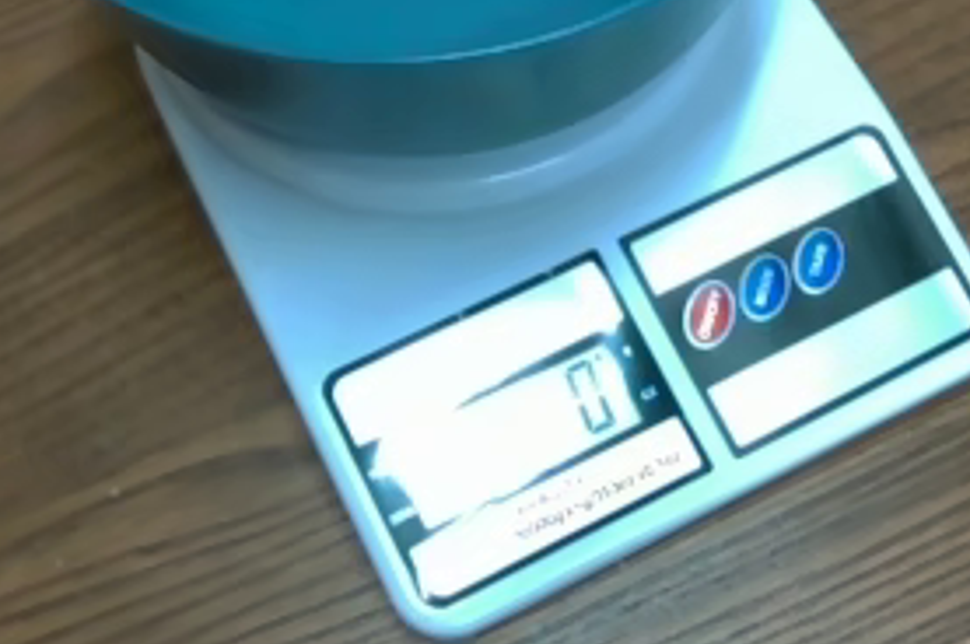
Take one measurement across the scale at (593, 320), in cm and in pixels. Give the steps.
Real size ≈ 15.0 cm
Edges: (279, 358), (858, 68)
Size in pixels = √((858 − 279)² + (358 − 68)²) = 648 px
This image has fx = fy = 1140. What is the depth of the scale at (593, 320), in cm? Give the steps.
Distance = focal length × real size / size in pixels = 1140 × 15.0 / 648 = 26.4 cm
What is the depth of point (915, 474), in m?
0.263
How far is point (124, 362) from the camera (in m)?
0.268
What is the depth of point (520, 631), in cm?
25.1
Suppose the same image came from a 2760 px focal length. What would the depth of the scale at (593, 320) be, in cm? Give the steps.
Distance = focal length × real size / size in pixels = 2760 × 15.0 / 648 = 63.9 cm
